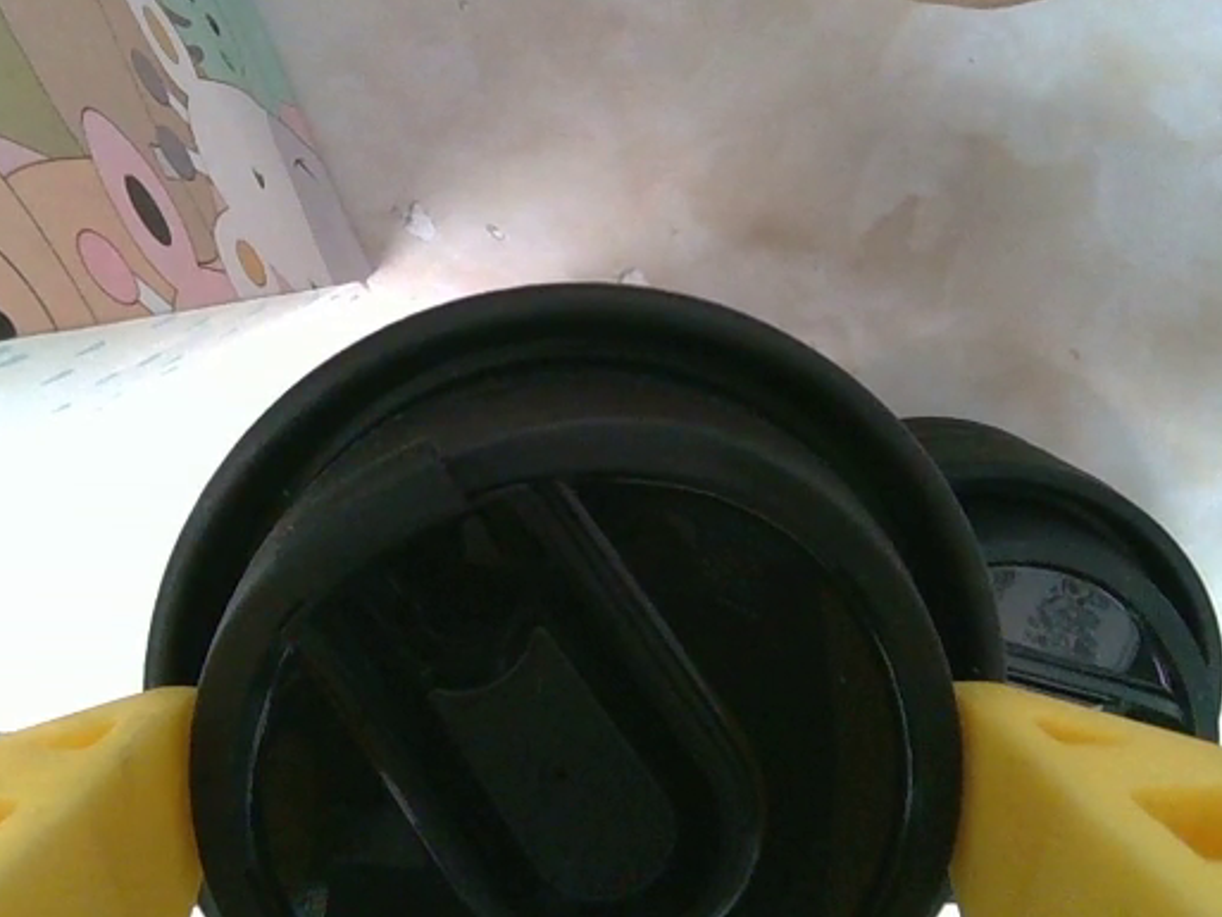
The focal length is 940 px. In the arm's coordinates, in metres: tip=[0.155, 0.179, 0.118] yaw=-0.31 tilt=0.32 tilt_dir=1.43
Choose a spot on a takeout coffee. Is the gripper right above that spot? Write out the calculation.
Takeout coffee: pixel (570, 632)
Going straight down, the gripper lands at: (576, 733)
Offset right in the image ≈ 0.001 m
Offset up in the image ≈ 0.017 m
Image right, in the arm's axes = (cos(yaw), sin(yaw)) = (cos(-0.31), sin(-0.31)) = (0.952, -0.305)
Image up, in the arm's axes = (-sin(yaw), cos(yaw)) = (0.305, 0.952)
Move = offset right × image right + offset up × image up = 0.001 × (0.952, -0.305) + 0.017 × (0.305, 0.952) = (0.006, 0.016) m
Target = tip + move = (0.155, 0.179) + (0.006, 0.016) = (0.161, 0.195) m
Length of the move = √(0.006² + 0.016²) = 0.017 m
Lined up (within 0.02 m)? 0.017 < 0.02, so yes
